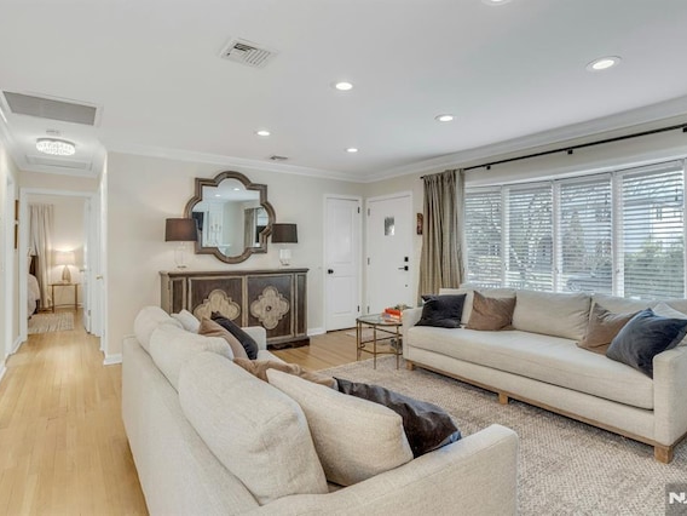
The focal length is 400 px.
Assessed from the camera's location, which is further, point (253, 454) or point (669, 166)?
point (669, 166)

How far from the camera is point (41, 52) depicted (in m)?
2.42

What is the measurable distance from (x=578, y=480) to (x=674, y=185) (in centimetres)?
262

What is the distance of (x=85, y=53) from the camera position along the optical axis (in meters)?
2.41

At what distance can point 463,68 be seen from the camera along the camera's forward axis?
2567 mm

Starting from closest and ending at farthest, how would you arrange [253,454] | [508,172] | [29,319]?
[253,454] < [508,172] < [29,319]

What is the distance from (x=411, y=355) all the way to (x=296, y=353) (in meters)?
1.55

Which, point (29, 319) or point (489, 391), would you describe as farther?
point (29, 319)

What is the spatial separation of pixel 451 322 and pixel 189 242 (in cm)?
315

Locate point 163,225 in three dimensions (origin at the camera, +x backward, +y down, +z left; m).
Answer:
(-4.68, -0.37, 2.06)

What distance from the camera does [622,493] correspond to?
1961 mm

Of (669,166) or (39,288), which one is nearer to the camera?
(669,166)

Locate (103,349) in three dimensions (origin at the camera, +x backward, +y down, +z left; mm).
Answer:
(-4849, 1083, 2838)

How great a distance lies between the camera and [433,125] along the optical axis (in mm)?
3728

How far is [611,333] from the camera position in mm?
2797

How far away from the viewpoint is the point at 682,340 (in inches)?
99.3

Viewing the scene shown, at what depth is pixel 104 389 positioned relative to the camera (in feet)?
11.8

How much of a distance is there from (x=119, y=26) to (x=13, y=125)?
2.49m

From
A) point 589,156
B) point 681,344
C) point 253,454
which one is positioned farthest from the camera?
point 589,156

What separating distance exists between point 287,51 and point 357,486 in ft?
7.39

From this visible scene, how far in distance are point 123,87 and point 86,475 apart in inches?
98.0

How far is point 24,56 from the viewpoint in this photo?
247 cm

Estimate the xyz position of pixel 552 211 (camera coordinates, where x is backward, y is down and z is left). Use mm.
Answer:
(-4141, -487, -2190)
